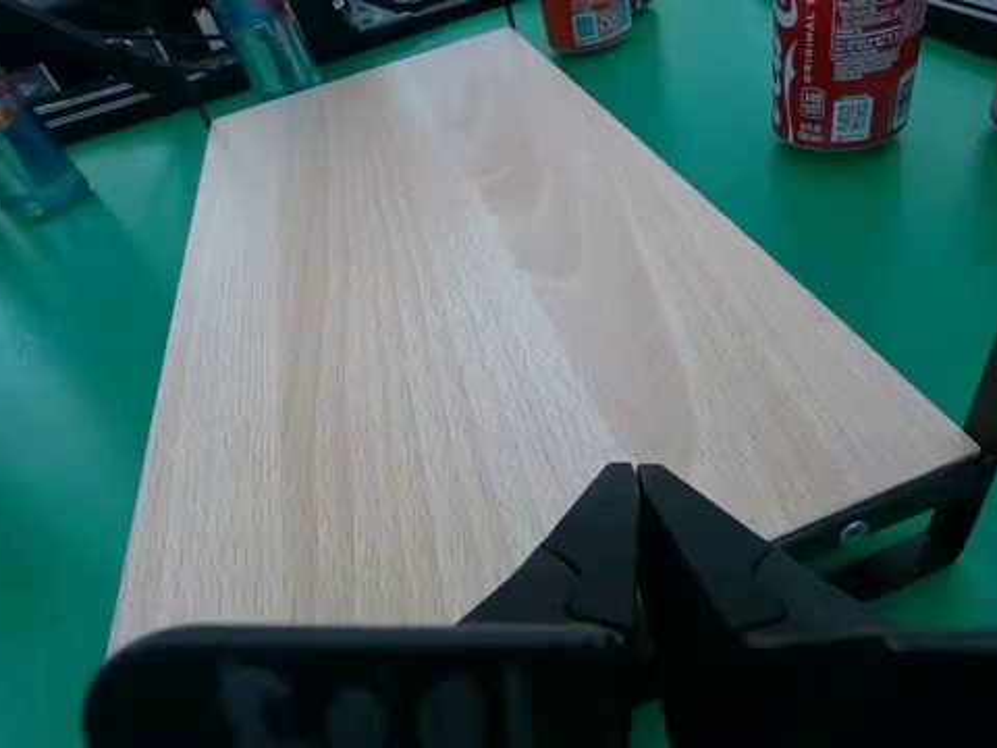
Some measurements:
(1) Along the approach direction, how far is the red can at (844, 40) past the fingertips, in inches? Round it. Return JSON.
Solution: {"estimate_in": 9}
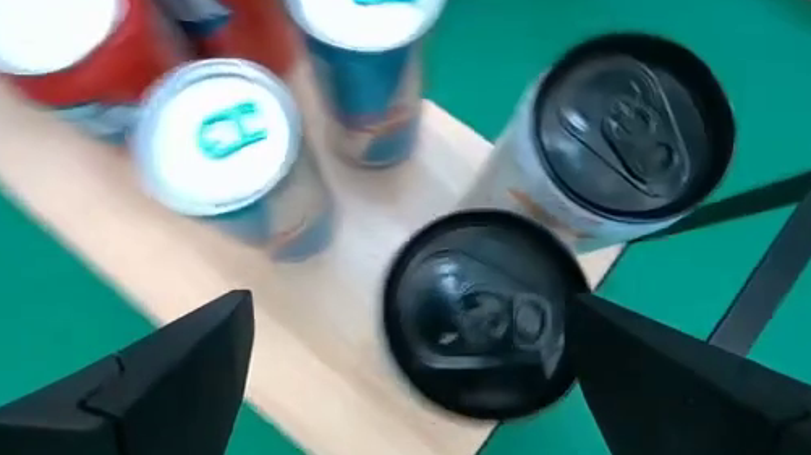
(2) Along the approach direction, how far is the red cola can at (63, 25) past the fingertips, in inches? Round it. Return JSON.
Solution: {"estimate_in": 4}
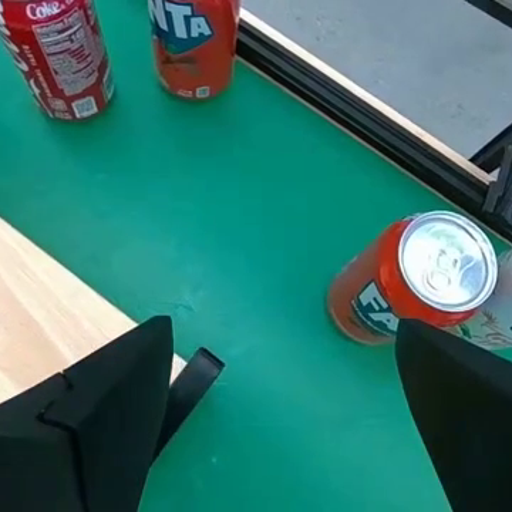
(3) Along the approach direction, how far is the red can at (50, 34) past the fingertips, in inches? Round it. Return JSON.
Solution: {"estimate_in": 9}
